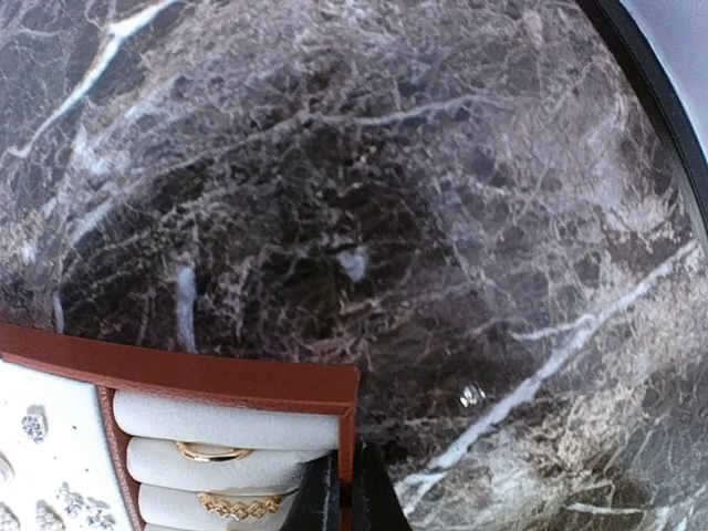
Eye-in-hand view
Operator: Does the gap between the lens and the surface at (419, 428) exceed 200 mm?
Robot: nope
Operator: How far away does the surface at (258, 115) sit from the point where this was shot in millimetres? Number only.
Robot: 90
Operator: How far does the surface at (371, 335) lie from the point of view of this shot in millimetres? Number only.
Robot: 95
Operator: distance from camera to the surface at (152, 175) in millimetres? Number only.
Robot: 94
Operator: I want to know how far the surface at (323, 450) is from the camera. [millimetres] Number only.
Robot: 81
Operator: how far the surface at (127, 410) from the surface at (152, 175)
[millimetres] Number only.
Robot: 63
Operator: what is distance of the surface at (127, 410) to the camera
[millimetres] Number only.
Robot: 78
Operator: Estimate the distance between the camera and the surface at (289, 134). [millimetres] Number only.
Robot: 91
